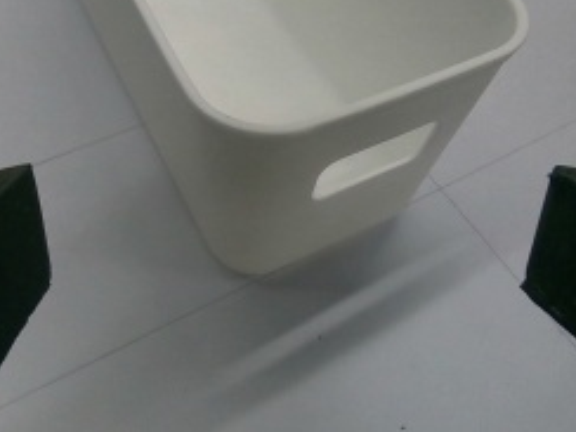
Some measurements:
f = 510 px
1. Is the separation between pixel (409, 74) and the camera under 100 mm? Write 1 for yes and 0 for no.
0
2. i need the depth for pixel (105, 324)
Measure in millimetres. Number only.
183
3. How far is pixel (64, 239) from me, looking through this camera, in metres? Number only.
0.199
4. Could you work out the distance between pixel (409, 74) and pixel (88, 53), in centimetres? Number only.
16.0
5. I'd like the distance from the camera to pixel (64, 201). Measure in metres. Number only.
0.208
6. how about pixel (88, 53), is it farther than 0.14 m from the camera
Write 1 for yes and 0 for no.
1
